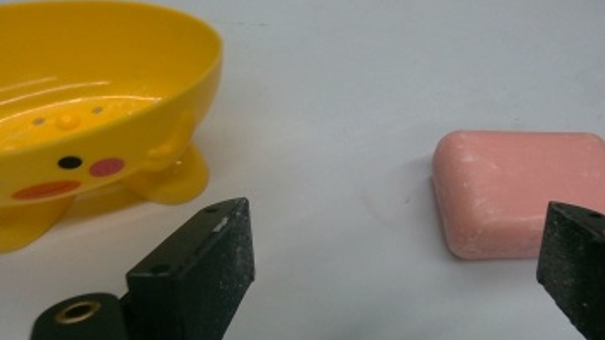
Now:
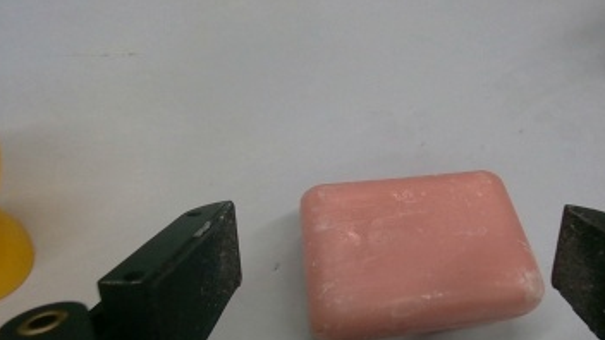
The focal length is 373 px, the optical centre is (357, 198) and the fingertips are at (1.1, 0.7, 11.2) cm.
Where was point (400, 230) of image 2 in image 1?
[530, 167]
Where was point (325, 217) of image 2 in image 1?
[470, 152]
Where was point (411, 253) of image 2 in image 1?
[542, 184]
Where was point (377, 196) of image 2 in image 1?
[509, 142]
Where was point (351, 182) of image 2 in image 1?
[485, 130]
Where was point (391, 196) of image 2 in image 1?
[520, 143]
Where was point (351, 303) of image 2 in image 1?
[500, 214]
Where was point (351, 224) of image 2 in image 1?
[492, 159]
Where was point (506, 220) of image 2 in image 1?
out of view
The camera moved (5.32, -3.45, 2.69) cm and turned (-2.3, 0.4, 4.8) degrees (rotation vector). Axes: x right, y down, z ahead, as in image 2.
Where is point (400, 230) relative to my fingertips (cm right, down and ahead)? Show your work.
In image 1: (530, 167)
Lens distortion: small
Corrected for the turn = (530, 167) rotated by (2.3, -0.4, -4.8) degrees = (524, 138)
Parallax in x = 524 - 400 = 124 px
Pixels from centre = 524 - 357 = 167 px
Depth = (focal length * move right - pixels from centre * move ahead) / parallax = (373 * 5.32 - 167 * 2.69) / 124 = (1984.36 - 449.23) / 124 = 1535.13 / 124 = 12.4 cm
Right of the camera = (x - centre x) * depth / focal length = (400 - 357) * 12.4 / 373 = 1.4 cm
Down from the camera = (y - centre y) * depth / focal length = (230 - 198) * 12.4 / 373 = 1.1 cm
From the fingertips = (right, down, depth) - fingertips = (1.4, 1.1, 12.4) - (1.1, 0.7, 11.2) = (0.3, 0.4, 1.2) cm
Between the fingers? maybe
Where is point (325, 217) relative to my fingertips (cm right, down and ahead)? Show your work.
In image 1: (470, 152)
Lens distortion: small
Corrected for the turn = (470, 152) rotated by (2.3, -0.4, -4.8) degrees = (463, 128)
Parallax in x = 463 - 325 = 138 px
Pixels from centre = 463 - 357 = 106 px
Depth = (focal length * move right - pixels from centre * move ahead) / parallax = (373 * 5.32 - 106 * 2.69) / 138 = (1984.36 - 285.14) / 138 = 1699.22 / 138 = 12.3 cm
Right of the camera = (x - centre x) * depth / focal length = (325 - 357) * 12.3 / 373 = -1.1 cm
Down from the camera = (y - centre y) * depth / focal length = (217 - 198) * 12.3 / 373 = 0.6 cm
From the fingertips = (right, down, depth) - fingertips = (-1.1, 0.6, 12.3) - (1.1, 0.7, 11.2) = (-2.2, -0.1, 1.1) cm
Between the fingers? maybe
